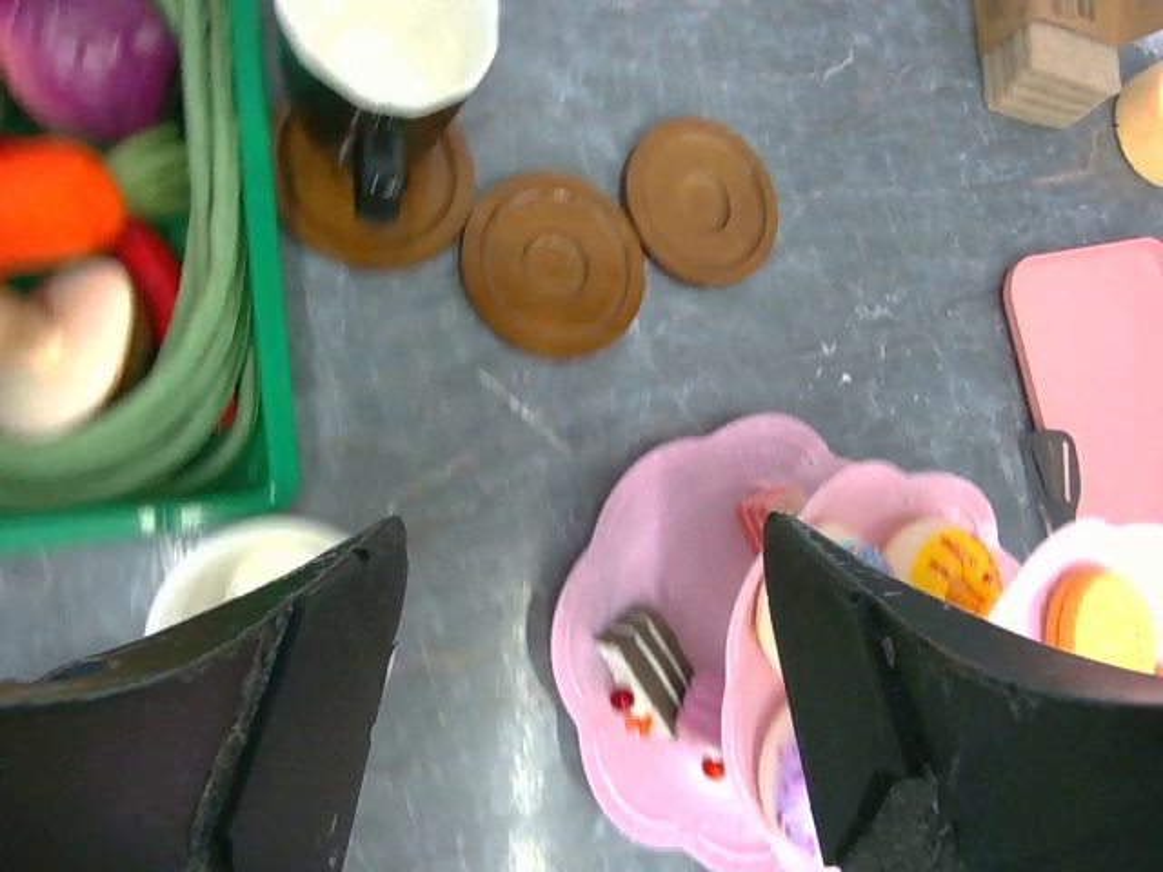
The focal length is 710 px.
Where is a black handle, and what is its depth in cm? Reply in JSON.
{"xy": [382, 155], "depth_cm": 28.0}
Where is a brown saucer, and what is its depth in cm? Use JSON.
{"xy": [700, 195], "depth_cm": 45.2}
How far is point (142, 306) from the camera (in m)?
0.30
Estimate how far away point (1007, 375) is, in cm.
55.2
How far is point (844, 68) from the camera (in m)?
0.52
